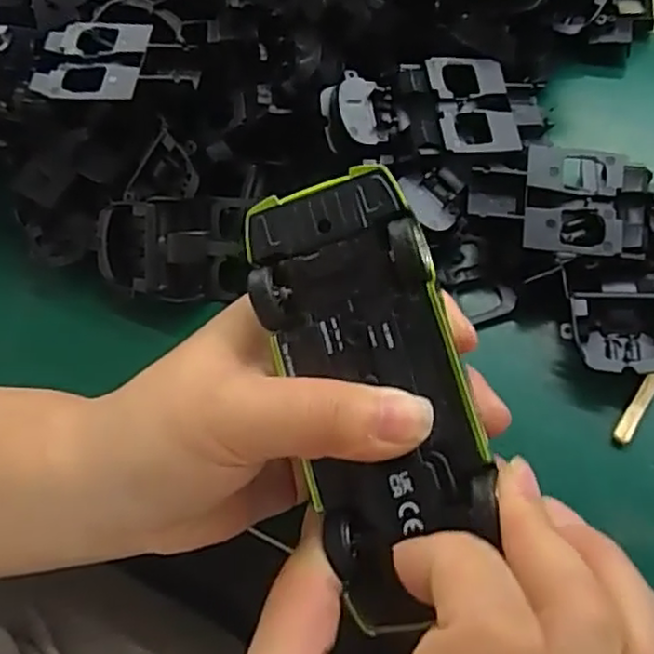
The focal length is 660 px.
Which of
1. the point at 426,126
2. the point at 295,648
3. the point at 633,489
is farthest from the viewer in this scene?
the point at 426,126

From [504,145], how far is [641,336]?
95mm

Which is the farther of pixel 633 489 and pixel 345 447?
pixel 633 489

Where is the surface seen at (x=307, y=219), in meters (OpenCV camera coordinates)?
(-0.005, -0.033, 0.201)

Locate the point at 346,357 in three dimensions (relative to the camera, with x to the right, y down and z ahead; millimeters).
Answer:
(6, 8, 197)

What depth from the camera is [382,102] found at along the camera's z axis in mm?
261

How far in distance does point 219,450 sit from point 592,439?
13.5 centimetres

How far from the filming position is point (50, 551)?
0.786ft

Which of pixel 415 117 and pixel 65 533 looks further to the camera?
pixel 415 117

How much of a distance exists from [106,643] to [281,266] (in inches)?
7.91

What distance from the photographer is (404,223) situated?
190mm

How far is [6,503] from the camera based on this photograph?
23.1 cm

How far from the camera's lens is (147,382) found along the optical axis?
214 millimetres

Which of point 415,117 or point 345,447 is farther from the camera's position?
point 415,117

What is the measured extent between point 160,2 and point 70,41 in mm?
43

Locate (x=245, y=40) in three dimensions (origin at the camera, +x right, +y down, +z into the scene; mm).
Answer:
(-35, -125, 280)

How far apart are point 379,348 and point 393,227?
0.036 meters

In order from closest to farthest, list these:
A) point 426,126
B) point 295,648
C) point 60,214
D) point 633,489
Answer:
point 295,648, point 633,489, point 426,126, point 60,214

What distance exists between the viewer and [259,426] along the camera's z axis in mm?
185

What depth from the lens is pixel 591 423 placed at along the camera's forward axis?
24.0cm

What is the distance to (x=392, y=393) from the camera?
189mm

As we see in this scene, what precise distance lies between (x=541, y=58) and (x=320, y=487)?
225mm

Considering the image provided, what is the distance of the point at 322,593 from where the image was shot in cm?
19.2
